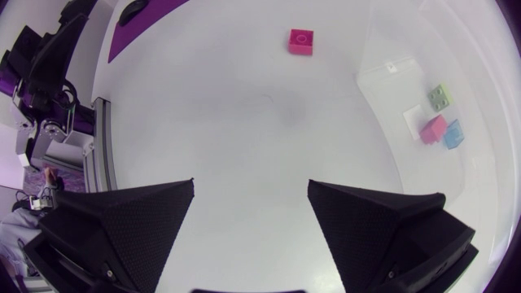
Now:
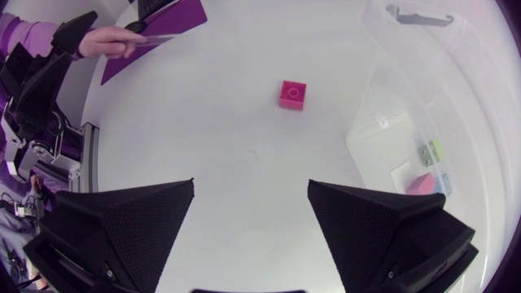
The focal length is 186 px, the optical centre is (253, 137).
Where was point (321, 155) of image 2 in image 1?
[333, 95]
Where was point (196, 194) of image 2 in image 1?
[213, 142]
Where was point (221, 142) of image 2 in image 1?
[235, 90]
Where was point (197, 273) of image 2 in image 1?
[217, 227]
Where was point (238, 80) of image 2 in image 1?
[246, 34]
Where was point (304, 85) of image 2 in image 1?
[311, 32]
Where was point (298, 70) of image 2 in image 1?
[304, 21]
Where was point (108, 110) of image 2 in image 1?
[119, 82]
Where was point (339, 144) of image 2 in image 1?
[351, 85]
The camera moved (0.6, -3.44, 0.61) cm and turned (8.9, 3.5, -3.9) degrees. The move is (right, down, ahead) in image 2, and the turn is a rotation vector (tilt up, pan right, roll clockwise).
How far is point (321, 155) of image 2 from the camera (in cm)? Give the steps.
In image 1: (333, 95)
Lens distortion: too large to triangulate
Depth by eye ≈ 21.8 cm
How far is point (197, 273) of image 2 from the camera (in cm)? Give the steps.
In image 1: (217, 227)
Lens distortion: too large to triangulate
Depth by eye ≈ 18.6 cm
